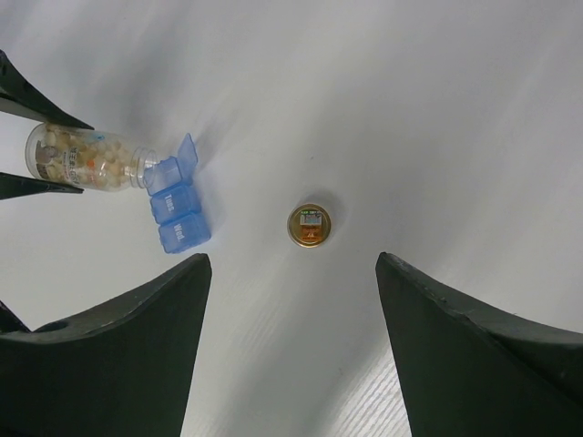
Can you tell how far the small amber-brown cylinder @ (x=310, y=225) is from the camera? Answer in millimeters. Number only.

302

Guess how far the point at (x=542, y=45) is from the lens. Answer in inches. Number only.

11.0

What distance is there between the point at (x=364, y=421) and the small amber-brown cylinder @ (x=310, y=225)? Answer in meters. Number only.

0.167

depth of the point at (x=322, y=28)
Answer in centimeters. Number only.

32.6

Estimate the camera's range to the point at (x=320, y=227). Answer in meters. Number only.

0.301

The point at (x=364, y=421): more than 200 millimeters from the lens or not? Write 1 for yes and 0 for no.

1

